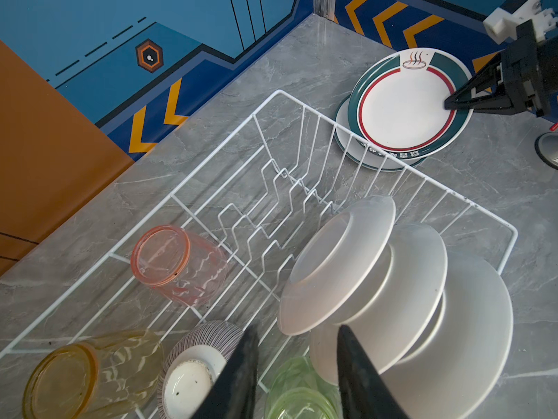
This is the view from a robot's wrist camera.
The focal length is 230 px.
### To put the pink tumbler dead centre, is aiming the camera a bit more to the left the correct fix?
yes

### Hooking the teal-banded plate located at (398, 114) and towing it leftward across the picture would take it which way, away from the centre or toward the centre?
toward the centre

